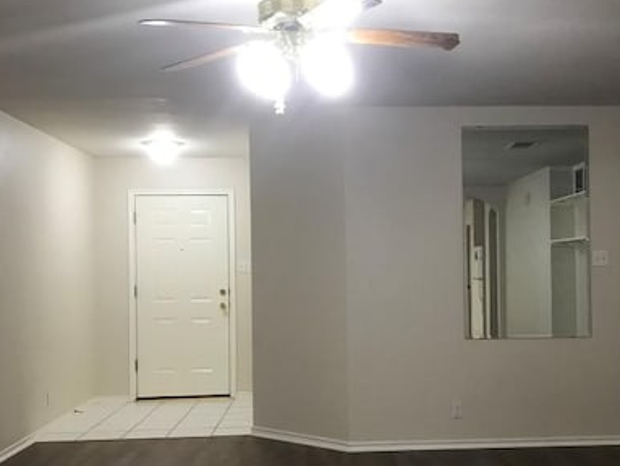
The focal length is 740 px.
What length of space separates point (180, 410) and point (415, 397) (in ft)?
8.32

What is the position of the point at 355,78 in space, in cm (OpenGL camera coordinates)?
(27, 89, -433)

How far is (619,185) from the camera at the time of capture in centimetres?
504

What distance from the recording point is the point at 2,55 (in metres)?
3.92

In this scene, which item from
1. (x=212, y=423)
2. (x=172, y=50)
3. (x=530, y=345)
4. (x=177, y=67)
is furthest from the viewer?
(x=212, y=423)

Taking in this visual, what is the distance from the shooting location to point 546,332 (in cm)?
498

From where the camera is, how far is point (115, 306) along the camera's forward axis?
24.0 feet

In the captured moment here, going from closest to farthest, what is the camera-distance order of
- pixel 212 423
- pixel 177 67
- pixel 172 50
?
pixel 177 67 → pixel 172 50 → pixel 212 423

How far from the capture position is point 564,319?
197 inches

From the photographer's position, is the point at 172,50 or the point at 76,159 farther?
the point at 76,159

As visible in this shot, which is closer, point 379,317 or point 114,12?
point 114,12

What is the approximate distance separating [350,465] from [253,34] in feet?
8.88

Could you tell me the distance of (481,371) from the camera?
4980mm

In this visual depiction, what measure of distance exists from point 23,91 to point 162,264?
291 centimetres

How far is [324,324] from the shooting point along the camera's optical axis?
16.9 feet

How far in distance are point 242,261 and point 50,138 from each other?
2053 mm

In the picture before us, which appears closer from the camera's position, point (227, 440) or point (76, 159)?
point (227, 440)

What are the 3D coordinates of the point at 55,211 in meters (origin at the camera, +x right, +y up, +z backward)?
(-2.07, 0.17, -6.32)

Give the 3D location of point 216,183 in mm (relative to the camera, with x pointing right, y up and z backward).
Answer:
(-900, 471, -7350)

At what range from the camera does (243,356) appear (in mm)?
7271

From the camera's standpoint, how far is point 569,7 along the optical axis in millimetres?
3133

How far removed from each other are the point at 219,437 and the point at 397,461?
1.48 m

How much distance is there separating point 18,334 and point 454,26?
380 cm
